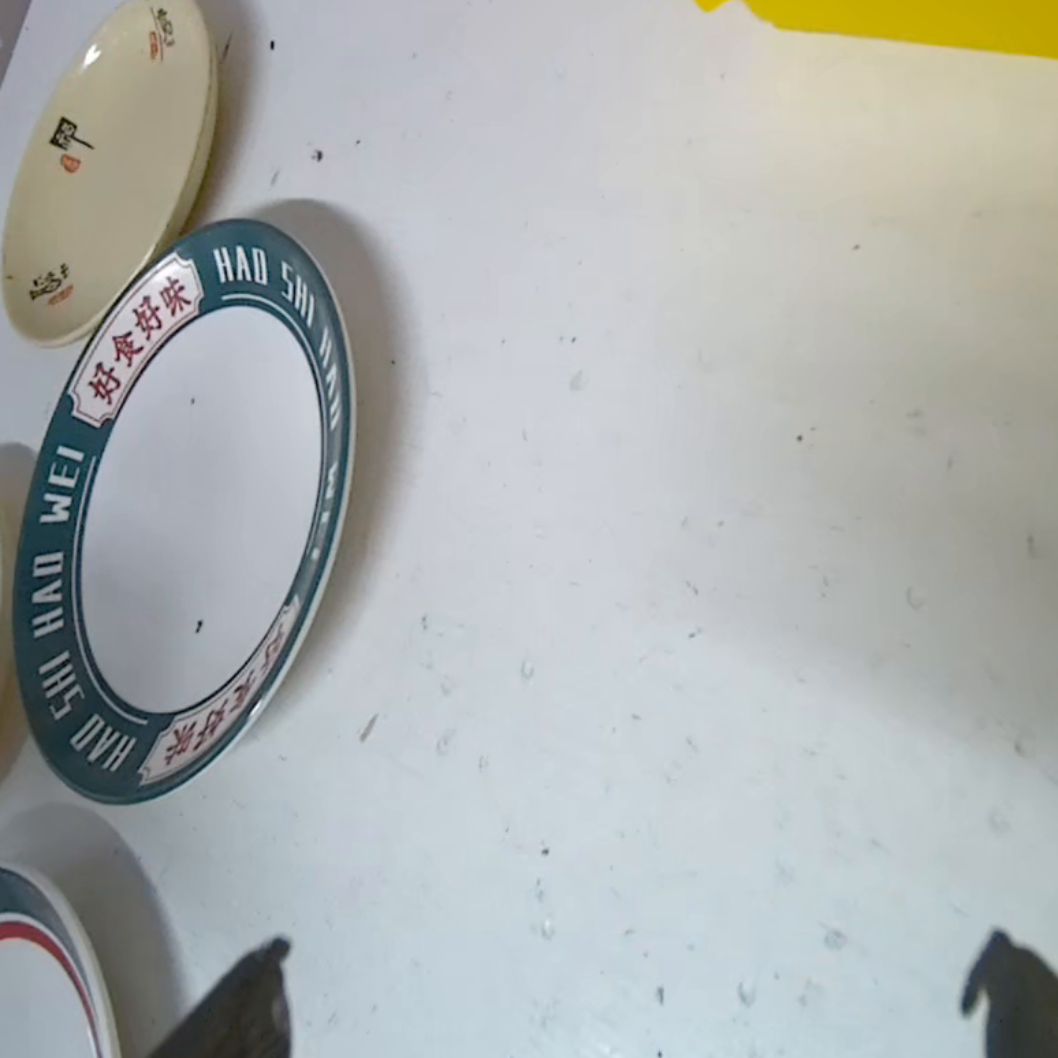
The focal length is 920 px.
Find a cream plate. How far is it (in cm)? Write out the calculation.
Location: (110, 178)
Edges: (23, 334), (198, 9)
Span in the image = √((198 - 23)² + (334 - 9)²) = 369 px
Real span ≈ 15.1 cm
Distance from the camera = focal length · real span / span in the image = 920 · 15.1 / 369 = 37.6 cm
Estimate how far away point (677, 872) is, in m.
0.20
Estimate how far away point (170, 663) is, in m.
0.31
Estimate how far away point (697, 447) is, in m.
0.22
